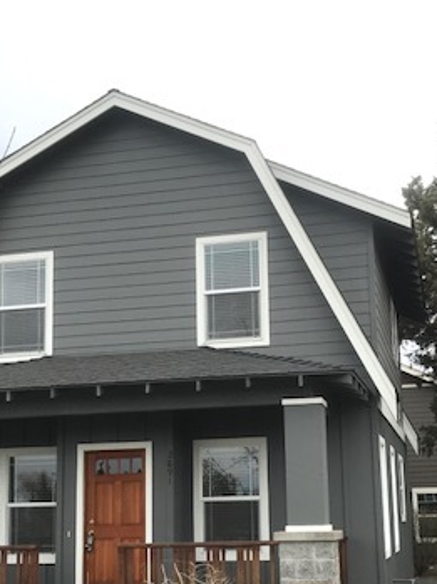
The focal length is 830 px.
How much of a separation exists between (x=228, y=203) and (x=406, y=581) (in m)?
7.76

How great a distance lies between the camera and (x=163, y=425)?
11.3 metres

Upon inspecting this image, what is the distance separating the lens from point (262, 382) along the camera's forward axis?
33.1 feet

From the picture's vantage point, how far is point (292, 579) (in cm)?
915

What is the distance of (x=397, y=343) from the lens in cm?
1729

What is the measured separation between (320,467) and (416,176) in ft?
39.7

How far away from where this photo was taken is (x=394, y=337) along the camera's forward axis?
1610cm

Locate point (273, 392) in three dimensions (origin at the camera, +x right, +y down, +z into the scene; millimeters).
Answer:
(683, 1242, 10140)

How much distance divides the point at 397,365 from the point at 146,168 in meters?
6.82

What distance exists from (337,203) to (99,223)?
11.8 feet

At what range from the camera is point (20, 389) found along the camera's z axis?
1048 centimetres

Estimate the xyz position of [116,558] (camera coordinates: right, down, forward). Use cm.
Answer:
(-141, 365, 1107)

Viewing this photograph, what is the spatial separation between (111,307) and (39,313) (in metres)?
1.17

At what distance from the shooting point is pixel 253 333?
11.9 meters

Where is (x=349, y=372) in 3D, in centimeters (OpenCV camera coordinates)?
(157, 97, 986)

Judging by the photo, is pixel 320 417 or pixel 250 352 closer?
pixel 320 417

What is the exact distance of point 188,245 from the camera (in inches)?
487

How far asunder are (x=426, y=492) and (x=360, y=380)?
19.9 meters

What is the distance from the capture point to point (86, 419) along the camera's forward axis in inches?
461
